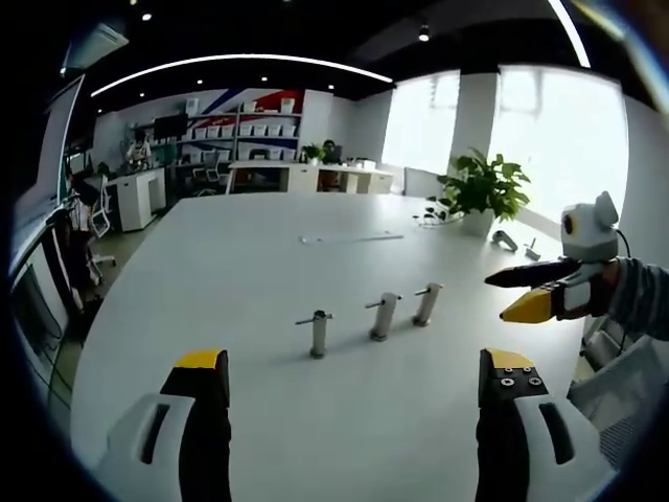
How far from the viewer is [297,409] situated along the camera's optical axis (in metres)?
0.170

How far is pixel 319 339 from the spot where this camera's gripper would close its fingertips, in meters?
0.115

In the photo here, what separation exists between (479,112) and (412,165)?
64.23 inches

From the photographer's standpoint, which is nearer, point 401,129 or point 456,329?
point 456,329

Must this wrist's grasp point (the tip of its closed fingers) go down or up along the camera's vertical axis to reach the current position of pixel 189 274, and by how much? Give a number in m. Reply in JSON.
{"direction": "up", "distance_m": 0.024}

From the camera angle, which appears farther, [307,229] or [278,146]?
[278,146]

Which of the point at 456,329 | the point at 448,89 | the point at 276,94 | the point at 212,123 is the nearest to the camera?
the point at 456,329

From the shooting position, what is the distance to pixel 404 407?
183mm

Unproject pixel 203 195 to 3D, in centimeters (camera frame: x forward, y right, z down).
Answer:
(373.4, -300.1, -125.0)

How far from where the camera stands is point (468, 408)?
17.5cm

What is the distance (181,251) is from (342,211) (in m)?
0.563

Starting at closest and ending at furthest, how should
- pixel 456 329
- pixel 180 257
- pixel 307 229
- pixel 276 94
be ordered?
pixel 456 329, pixel 180 257, pixel 307 229, pixel 276 94

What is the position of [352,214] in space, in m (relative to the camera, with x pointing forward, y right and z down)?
(0.779, 0.014, -0.145)

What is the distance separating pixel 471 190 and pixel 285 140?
4808 mm

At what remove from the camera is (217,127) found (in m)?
3.683

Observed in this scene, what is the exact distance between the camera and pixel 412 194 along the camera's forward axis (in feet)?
5.519

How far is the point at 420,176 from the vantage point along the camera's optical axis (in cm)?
170.1

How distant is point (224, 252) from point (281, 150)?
4867 millimetres

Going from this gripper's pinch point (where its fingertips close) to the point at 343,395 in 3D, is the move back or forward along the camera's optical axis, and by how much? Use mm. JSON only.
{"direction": "forward", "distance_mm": 76}

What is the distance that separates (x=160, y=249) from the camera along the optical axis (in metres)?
0.379

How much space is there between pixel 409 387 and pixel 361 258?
0.304 meters

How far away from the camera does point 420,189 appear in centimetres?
171.8

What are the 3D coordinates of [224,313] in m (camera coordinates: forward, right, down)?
(0.266, -0.173, 0.080)

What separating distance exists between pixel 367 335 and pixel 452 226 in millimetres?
751

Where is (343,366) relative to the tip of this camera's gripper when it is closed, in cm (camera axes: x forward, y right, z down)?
(11.1, -1.0, 6.5)

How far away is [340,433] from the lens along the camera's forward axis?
0.500 feet

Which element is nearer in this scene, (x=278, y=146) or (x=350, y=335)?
(x=350, y=335)
